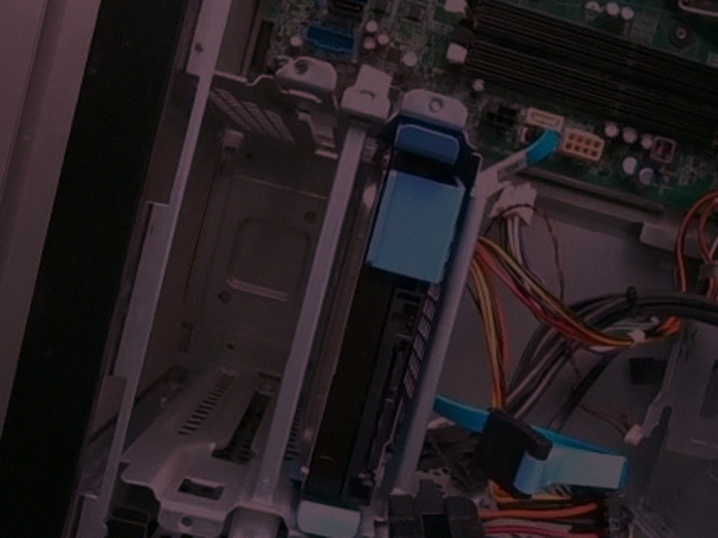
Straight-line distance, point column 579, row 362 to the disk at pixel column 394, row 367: 19.0 cm.
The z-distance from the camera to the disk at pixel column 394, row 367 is 18.6 cm.
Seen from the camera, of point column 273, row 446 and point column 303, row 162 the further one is point column 303, row 162.
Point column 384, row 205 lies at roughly 17.8 cm from the camera.
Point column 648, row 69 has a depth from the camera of 31.3 cm.
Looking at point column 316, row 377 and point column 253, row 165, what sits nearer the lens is point column 316, row 377.
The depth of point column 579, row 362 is 34.3 cm.
